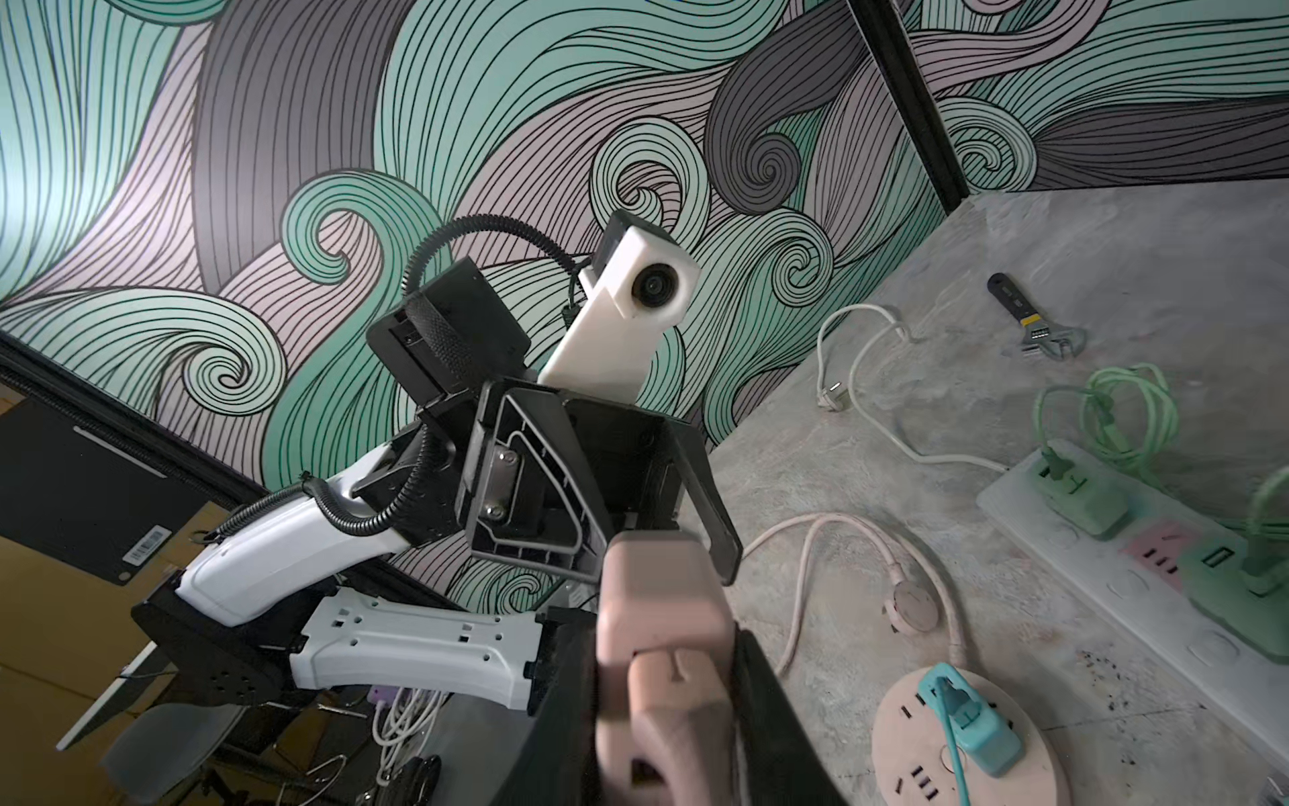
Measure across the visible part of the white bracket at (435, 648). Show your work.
Actual span ≈ 19.1 cm
Edges: (307, 636), (535, 658)
Span in pixels = √((535 − 307)² + (658 − 636)²) = 229 px
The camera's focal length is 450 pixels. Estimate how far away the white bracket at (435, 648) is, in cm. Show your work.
Distance = focal length × actual span ÷ span in pixels = 450 × 19.1 ÷ 229 = 37.5 cm
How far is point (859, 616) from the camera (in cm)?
40.2
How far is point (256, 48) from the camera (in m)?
0.483
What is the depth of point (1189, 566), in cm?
24.3
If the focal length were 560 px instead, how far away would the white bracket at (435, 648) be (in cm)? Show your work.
Distance = focal length × actual span ÷ span in pixels = 560 × 19.1 ÷ 229 = 46.7 cm
